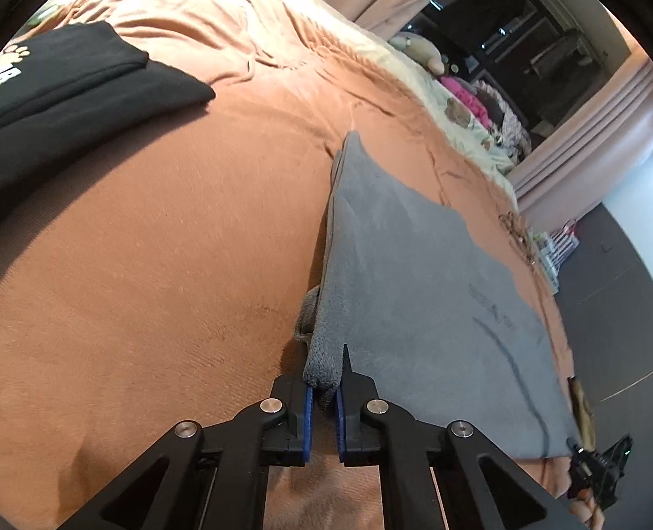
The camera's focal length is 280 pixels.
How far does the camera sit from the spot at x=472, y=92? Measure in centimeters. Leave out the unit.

136.6

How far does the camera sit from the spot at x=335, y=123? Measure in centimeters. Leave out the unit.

39.0

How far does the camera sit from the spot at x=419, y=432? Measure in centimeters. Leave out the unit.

6.5

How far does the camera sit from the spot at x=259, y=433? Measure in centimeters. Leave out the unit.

6.4

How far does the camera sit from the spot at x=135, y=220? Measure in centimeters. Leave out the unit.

12.3

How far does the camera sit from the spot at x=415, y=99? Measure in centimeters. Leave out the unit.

77.0

